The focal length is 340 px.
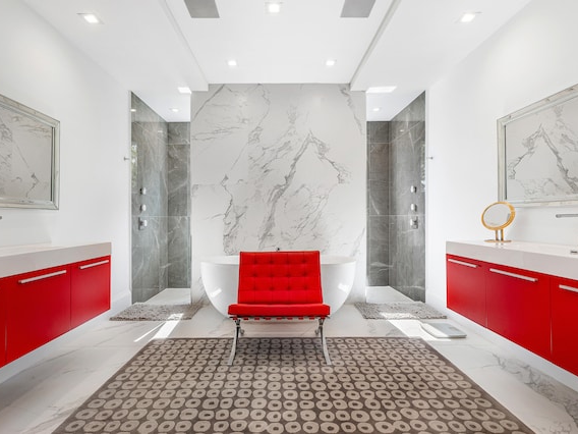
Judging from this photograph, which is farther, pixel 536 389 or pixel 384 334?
pixel 384 334

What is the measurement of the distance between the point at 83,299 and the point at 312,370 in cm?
176

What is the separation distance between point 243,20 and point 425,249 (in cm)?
338

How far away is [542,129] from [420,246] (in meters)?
2.25

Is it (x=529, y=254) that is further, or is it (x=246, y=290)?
(x=246, y=290)

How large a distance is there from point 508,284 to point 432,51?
92.3 inches

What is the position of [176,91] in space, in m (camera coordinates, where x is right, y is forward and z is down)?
(-1.44, 4.24, -1.60)

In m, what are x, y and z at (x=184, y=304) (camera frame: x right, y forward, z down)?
(-1.34, 4.26, 1.12)

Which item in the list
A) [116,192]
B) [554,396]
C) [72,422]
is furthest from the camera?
[116,192]

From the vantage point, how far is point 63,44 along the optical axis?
2.96 metres

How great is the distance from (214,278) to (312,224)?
4.91 feet

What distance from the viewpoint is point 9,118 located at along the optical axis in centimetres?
237

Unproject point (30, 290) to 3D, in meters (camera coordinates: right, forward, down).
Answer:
(-1.52, 1.92, 0.43)

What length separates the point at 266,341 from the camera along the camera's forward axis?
295 cm

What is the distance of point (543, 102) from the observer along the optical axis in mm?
2499

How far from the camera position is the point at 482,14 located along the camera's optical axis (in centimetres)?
272

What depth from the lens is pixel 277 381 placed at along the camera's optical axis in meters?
2.23

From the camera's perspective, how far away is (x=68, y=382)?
2.20m

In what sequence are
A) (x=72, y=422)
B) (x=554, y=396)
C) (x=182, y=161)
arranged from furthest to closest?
1. (x=182, y=161)
2. (x=554, y=396)
3. (x=72, y=422)

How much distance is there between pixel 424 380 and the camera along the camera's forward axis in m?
2.25

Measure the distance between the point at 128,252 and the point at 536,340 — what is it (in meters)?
4.12

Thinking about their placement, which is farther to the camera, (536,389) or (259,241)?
(259,241)

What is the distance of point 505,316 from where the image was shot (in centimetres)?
218
